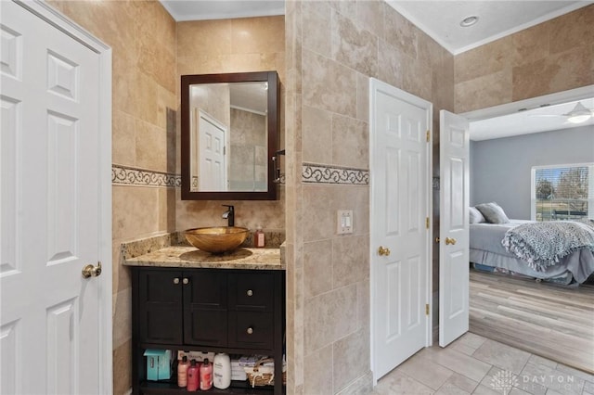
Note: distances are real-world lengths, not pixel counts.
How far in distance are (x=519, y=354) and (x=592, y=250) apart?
109 inches

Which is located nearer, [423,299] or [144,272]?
[144,272]

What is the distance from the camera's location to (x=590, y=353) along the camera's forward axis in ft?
7.31

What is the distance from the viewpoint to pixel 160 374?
177 centimetres

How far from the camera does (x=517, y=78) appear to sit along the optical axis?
231 centimetres

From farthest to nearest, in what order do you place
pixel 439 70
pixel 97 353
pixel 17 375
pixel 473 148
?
pixel 473 148
pixel 439 70
pixel 97 353
pixel 17 375

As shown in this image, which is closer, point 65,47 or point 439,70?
point 65,47

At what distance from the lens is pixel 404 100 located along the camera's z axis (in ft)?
6.83

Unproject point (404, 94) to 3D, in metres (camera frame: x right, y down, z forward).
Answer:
(0.83, -0.80, 2.06)

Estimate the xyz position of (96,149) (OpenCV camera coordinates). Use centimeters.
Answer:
(-111, -26, 148)

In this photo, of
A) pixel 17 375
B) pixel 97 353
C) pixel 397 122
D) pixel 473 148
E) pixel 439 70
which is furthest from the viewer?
pixel 473 148

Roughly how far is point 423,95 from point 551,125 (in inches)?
217

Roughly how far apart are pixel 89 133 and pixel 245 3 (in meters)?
1.54

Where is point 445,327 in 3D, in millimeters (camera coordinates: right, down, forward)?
(1297, 1136, 2324)

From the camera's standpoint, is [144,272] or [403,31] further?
[403,31]

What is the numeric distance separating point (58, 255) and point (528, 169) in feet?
28.2

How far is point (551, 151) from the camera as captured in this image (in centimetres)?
611

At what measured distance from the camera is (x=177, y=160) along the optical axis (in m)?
2.27

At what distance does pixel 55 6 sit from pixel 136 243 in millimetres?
1309

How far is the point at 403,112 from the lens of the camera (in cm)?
208

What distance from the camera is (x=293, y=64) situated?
1.48m

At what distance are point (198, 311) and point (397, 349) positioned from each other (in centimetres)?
152

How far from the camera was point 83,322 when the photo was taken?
1422mm
